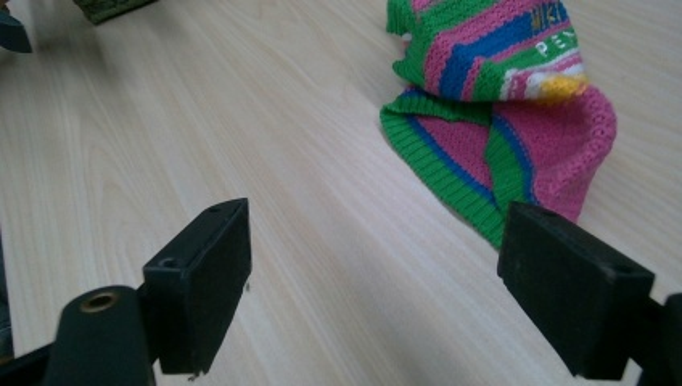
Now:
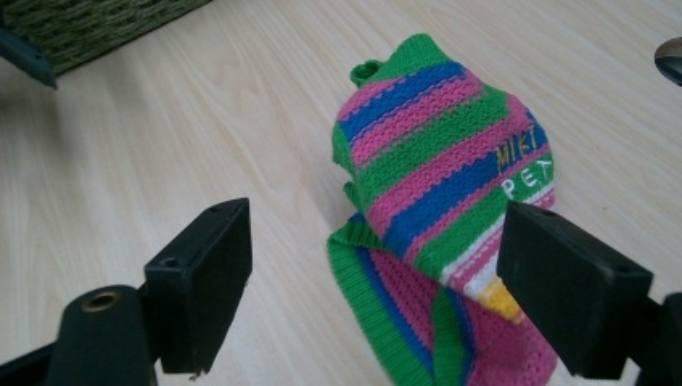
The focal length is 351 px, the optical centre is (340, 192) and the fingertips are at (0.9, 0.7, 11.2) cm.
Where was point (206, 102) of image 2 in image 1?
[248, 31]
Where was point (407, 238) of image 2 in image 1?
[469, 58]
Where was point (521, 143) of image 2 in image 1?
[549, 14]
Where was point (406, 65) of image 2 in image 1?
out of view
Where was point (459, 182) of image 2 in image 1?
[501, 36]
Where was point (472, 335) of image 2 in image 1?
[528, 156]
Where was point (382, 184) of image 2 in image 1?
[440, 24]
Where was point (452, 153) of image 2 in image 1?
[494, 11]
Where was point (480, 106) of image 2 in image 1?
out of view
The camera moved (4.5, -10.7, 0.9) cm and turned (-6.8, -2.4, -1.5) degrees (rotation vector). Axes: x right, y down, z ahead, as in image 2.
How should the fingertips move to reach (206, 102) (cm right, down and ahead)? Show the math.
Same point in image 1: (248, 31)
Lens distortion: small
With the camera's turn undone = (248, 31) rotated by (6.8, 2.4, 1.5) degrees = (263, -23)
Disparity in y = -23 - 102 = -125 px
Pixels from centre = -23 - 192 = -215 px
Depth = (focal length × move down - pixels from centre × move ahead) / disparity = (351 × (-10.7) - (-215) × 0.9) / (-125) = (-3755.7 - (-193.5)) / (-125) = -3562.2 / (-125) = 28.5 cm
Right of the camera = (x - centre x) × depth / focal length = (206 - 340) × 28.5 / 351 = -10.9 cm
Down from the camera = (y - centre y) × depth / focal length = (102 - 192) × 28.5 / 351 = -7.3 cm
From the fingertips = (right, down, depth) - fingertips = (-10.9, -7.3, 28.5) - (0.9, 0.7, 11.2) = (-11.8, -8.0, 17.3) cm
Between the fingers? no
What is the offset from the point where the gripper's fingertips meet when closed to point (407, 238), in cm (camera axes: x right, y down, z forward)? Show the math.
Same point in image 1: (469, 58)
Lens distortion: small
With the camera's turn undone = (469, 58) rotated by (6.8, 2.4, 1.5) degrees = (498, 9)
Disparity in y = 9 - 238 = -229 px
Pixels from centre = 9 - 192 = -183 px
Depth = (focal length × move down - pixels from centre × move ahead) / disparity = (351 × (-10.7) - (-183) × 0.9) / (-229) = (-3755.7 - (-164.7)) / (-229) = -3591 / (-229) = 15.7 cm
Right of the camera = (x - centre x) × depth / focal length = (407 - 340) × 15.7 / 351 = 3.0 cm
Down from the camera = (y - centre y) × depth / focal length = (238 - 192) × 15.7 / 351 = 2.1 cm
From the fingertips = (right, down, depth) - fingertips = (3.0, 2.1, 15.7) - (0.9, 0.7, 11.2) = (2.1, 1.4, 4.5) cm
Between the fingers? no
